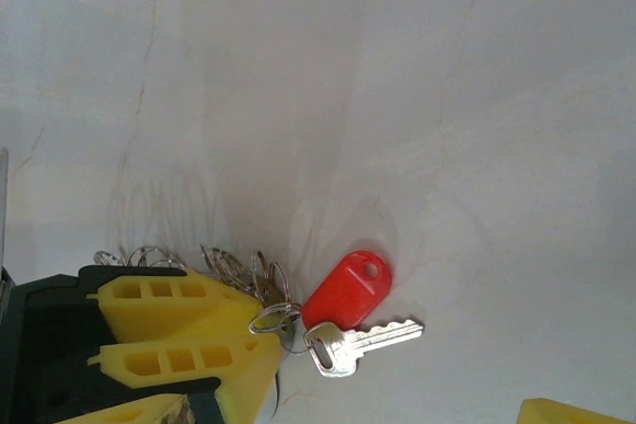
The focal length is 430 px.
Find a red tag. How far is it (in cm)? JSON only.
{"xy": [356, 285], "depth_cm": 16.5}
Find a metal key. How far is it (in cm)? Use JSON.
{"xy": [344, 347], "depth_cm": 17.5}
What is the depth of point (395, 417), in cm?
17.0
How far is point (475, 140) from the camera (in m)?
0.14
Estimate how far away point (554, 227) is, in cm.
12.9
